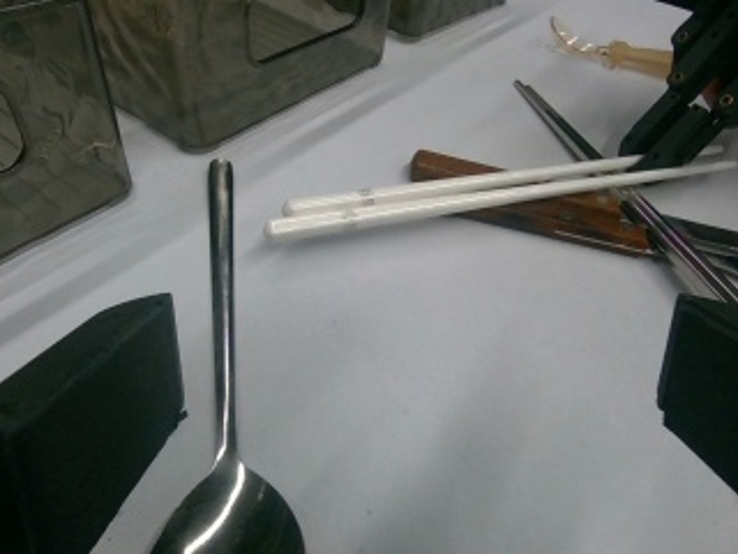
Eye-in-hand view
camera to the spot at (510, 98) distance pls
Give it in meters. 0.305 meters
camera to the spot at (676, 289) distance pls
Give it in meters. 0.209 meters
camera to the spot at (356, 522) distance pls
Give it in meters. 0.132 meters
